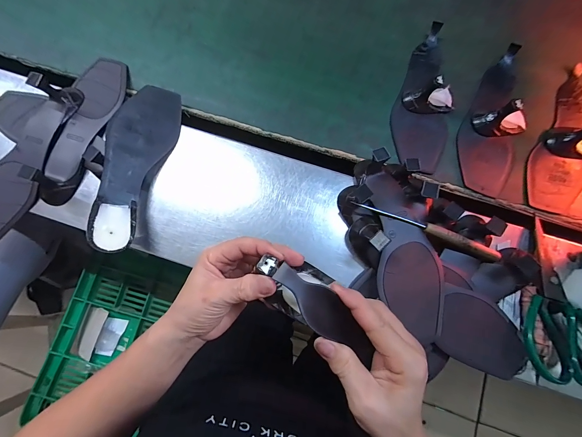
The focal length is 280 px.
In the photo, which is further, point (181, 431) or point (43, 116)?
point (43, 116)

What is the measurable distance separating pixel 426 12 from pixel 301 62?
25.1 cm

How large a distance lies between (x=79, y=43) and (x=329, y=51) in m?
0.432

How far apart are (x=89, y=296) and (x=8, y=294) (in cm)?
13.0

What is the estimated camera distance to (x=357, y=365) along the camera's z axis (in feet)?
0.760

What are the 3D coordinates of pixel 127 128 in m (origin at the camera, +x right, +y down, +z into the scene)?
(-0.233, -0.128, 0.402)

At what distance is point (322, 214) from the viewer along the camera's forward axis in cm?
40.8

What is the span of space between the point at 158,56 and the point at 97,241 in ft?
1.105

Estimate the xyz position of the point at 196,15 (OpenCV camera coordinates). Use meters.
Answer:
(-0.169, -0.363, 0.505)

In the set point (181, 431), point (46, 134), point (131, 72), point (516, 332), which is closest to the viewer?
point (181, 431)

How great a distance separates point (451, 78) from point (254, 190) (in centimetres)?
38.2

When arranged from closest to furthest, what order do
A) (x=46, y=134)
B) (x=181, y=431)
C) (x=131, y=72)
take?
1. (x=181, y=431)
2. (x=46, y=134)
3. (x=131, y=72)

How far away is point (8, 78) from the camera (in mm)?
469

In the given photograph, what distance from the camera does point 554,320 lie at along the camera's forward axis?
362 millimetres

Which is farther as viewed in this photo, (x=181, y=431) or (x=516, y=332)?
(x=516, y=332)

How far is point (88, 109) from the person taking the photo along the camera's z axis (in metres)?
0.437

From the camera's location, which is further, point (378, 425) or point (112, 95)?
point (112, 95)

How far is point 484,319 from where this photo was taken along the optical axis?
14.24 inches

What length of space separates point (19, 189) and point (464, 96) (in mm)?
702

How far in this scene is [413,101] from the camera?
0.452 metres

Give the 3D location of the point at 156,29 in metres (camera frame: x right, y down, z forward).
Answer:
(-0.236, -0.331, 0.494)

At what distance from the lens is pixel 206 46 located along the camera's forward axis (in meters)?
0.487

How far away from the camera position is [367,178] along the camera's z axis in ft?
1.319
